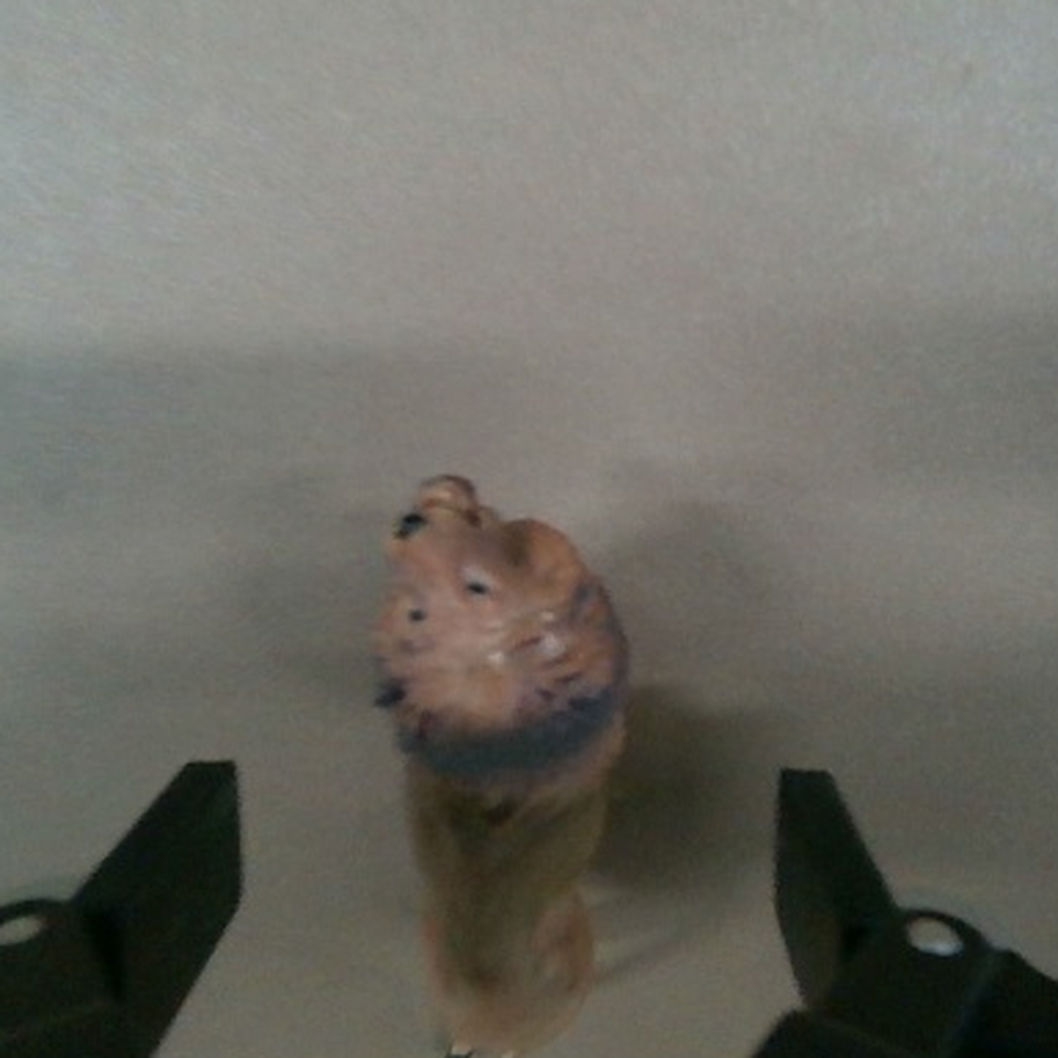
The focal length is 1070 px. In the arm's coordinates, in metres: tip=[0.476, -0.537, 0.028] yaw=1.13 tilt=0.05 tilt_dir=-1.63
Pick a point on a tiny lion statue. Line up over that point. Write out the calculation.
Tiny lion statue: at (502, 654)
Going straight down, the gripper lands at: (509, 848)
Gap right in the picture: about 0.005 m
Gap up in the picture: about 0.041 m
Picture right, in the arm's axes = (cos(yaw), sin(yaw)) = (cos(1.13), sin(1.13)) = (0.427, 0.904)
Picture up, in the arm's axes = (-sin(yaw), cos(yaw)) = (-0.904, 0.427)
Move = gap right * picture right + gap up * picture up = 0.005 * (0.427, 0.904) + 0.041 * (-0.904, 0.427) = (-0.035, 0.022) m
New position = tip + move = (0.476, -0.537) + (-0.035, 0.022) = (0.441, -0.515) m
Distance to move = sqrt((-0.035)^2 + 0.022^2) = 0.041 m
Lined up already (within 0.02 m)? 0.041 >= 0.02, so no
